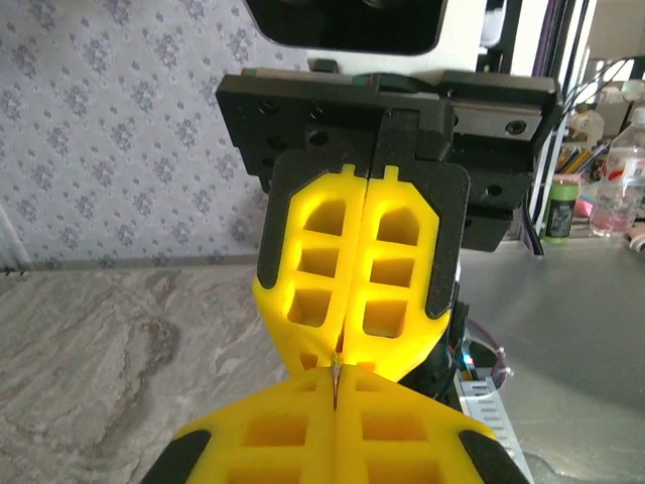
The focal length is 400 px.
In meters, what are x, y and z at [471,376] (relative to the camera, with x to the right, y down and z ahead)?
(0.179, 0.167, 0.489)

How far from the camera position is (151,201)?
0.750 metres

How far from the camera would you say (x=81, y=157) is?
708 mm

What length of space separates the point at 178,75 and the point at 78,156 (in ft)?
0.821

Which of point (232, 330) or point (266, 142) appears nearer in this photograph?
point (266, 142)

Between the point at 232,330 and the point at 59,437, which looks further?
the point at 232,330

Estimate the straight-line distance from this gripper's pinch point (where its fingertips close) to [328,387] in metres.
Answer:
0.016

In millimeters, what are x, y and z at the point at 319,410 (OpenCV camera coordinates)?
(-1, 30, 70)

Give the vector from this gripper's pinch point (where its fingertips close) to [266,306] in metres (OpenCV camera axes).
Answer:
(-0.017, -0.018, 0.011)

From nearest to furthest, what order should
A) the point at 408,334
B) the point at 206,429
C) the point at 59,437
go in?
the point at 206,429 < the point at 408,334 < the point at 59,437

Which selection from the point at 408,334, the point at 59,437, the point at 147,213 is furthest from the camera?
the point at 147,213

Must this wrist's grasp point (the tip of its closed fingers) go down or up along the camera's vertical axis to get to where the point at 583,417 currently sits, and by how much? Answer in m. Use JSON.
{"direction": "down", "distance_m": 0.156}

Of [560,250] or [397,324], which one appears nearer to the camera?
[397,324]

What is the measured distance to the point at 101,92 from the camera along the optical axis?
25.59 inches

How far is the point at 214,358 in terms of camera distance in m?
0.533

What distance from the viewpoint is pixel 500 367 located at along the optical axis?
0.489 m

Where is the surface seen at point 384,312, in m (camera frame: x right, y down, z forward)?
(0.015, 0.018, 0.105)

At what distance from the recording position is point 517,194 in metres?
0.134

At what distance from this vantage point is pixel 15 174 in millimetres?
726

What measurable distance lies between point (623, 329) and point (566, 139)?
668mm

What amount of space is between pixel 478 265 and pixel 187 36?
60.0cm

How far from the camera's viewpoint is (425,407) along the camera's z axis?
0.070m

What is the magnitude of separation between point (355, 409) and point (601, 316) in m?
0.627

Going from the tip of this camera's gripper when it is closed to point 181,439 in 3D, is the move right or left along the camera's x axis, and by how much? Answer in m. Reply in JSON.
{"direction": "left", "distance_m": 0.025}

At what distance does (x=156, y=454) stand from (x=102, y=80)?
571 millimetres

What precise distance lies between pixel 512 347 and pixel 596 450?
0.475 feet

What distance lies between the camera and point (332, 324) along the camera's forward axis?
100 mm
